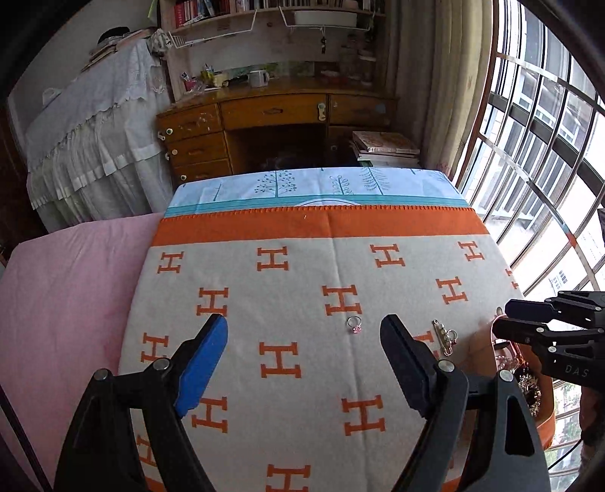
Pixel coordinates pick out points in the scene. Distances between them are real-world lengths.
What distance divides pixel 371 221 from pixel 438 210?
15.9 centimetres

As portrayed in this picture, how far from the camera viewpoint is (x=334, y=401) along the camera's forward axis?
219 mm

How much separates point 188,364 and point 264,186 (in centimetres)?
43.3

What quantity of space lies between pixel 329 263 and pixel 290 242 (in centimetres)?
7.1

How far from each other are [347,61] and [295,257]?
1.339m

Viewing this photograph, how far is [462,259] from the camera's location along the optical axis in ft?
1.076

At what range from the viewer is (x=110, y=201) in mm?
1049

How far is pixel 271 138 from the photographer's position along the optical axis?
1.179 m

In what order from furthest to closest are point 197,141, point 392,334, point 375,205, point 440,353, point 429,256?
1. point 197,141
2. point 375,205
3. point 429,256
4. point 440,353
5. point 392,334

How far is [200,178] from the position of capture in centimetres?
114.9

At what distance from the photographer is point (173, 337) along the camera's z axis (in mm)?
266

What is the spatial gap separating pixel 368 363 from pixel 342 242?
18.5cm

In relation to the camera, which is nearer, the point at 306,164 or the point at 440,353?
the point at 440,353

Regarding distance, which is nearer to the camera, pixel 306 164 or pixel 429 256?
pixel 429 256

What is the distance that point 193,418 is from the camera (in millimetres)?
202

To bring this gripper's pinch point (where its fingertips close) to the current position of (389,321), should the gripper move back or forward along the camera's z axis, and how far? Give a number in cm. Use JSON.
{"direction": "back", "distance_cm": 2.7}

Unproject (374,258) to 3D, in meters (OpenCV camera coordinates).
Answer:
(0.110, 0.002, 0.337)

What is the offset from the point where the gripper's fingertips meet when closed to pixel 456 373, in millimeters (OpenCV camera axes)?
(57, 8, -67)

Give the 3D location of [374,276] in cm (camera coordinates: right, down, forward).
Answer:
(10.3, 2.8, 31.8)

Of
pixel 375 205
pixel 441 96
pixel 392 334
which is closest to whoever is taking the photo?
pixel 392 334

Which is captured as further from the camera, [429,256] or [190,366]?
[429,256]

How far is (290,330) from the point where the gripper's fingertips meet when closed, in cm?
15.4

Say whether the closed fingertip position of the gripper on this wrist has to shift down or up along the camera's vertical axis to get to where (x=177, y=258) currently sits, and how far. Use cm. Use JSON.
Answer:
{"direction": "up", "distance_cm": 3.2}

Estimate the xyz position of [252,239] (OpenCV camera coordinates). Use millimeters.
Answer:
(-78, -28, 367)

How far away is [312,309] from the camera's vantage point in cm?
29.1

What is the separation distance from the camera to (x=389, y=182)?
1.517 ft

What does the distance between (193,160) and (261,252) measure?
101.1 cm
